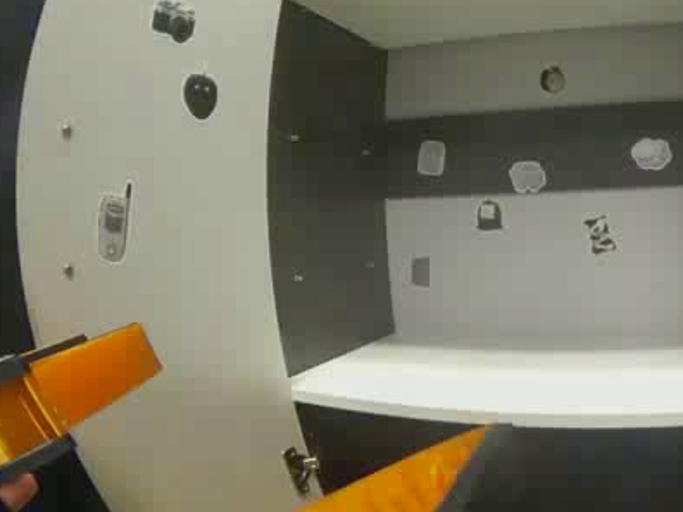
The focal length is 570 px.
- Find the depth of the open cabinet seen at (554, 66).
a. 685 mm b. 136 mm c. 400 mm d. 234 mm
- a.
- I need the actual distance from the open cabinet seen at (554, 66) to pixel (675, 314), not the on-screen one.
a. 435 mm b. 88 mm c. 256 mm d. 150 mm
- a.
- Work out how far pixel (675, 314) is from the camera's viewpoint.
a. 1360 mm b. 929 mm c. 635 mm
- c.
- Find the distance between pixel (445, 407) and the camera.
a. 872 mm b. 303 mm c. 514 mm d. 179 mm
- c.
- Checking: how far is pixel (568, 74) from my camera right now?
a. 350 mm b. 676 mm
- b.
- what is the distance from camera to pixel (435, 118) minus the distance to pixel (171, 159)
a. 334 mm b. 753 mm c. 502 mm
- a.
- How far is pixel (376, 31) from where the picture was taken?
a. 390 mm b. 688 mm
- b.
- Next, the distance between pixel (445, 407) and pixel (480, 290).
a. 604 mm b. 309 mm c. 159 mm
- b.
